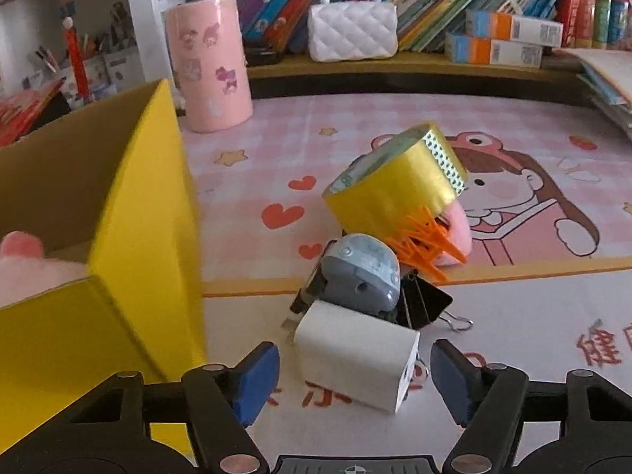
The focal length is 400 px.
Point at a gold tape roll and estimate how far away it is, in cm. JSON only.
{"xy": [413, 173], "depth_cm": 21.7}
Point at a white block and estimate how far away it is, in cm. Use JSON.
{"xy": [357, 355], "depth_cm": 16.3}
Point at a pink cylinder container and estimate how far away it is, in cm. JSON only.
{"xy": [204, 33], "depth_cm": 35.9}
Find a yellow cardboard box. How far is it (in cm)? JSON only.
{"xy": [101, 183], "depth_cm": 26.1}
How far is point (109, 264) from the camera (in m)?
0.099
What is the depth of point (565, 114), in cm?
47.4
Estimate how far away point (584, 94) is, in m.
0.514
